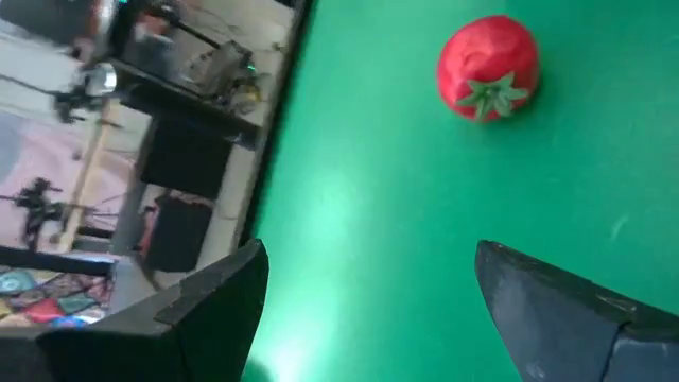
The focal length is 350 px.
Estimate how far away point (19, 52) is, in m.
2.594
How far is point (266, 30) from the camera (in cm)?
299.6
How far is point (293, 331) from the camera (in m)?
0.375
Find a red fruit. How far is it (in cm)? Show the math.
Location: (488, 65)
Opposite edges: (437, 68), (538, 68)
Size in the image = 538 - 437 = 101 px
Real size ≈ 6.3 cm
Depth = focal length * real size / size in the image = 350 * 6.3 / 101 = 21.8 cm
